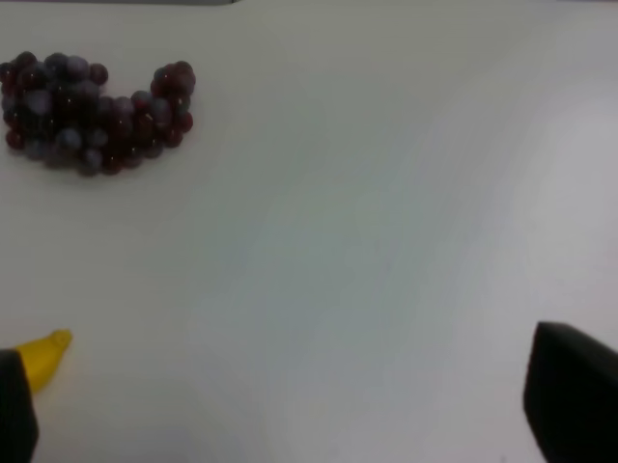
By my estimate, the point at <41, 183> is 0.479 metres from the camera.
By my estimate, the point at <428, 381> is 0.377 metres from the camera.
By my estimate, the point at <173, 165> is 0.488 metres from the camera.
By my estimate, the point at <603, 327> is 0.395 metres from the camera.
By my estimate, the point at <231, 318> is 0.405 metres from the camera.
By my estimate, the point at <378, 286> is 0.417 metres from the camera.
